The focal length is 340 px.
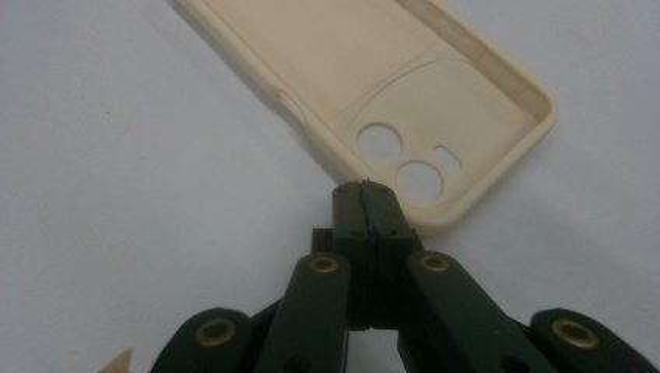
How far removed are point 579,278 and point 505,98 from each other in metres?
0.075

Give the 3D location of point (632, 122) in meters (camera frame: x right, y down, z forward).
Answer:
(0.124, -0.026, 0.138)

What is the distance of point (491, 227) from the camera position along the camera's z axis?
120 millimetres

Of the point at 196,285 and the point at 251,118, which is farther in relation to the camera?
the point at 251,118

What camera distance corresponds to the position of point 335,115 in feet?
0.446

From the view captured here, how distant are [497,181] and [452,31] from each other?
0.075 m

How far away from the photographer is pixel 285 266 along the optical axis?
0.373 ft

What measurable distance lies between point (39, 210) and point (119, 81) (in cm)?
5.8

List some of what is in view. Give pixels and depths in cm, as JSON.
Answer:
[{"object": "case", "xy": [374, 86], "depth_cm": 14.2}]

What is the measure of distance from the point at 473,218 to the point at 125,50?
15.8 centimetres

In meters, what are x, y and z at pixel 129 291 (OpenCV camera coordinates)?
(-0.065, 0.034, 0.109)

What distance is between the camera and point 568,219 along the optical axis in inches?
4.80

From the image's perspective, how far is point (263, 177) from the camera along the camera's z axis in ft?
0.412

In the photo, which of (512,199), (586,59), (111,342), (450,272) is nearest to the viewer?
(450,272)

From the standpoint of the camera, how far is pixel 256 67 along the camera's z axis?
14.1cm

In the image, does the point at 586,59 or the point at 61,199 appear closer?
the point at 61,199

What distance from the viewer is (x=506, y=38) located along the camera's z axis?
154 millimetres

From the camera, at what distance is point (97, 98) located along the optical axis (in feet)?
0.445
